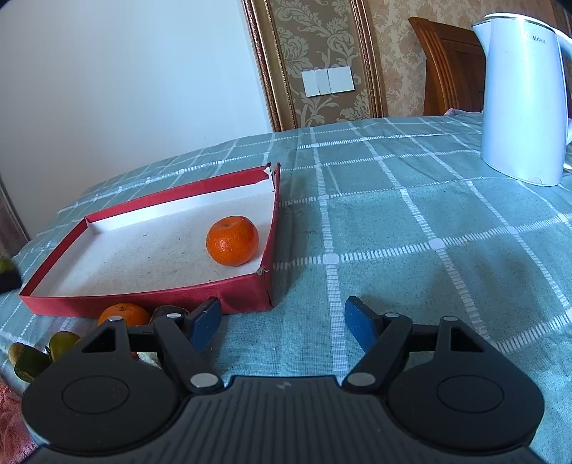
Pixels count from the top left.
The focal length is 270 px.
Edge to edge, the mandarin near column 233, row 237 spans 0.043 metres.
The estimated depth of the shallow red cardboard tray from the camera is 0.248 metres.
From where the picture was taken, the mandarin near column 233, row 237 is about 0.207 metres away.
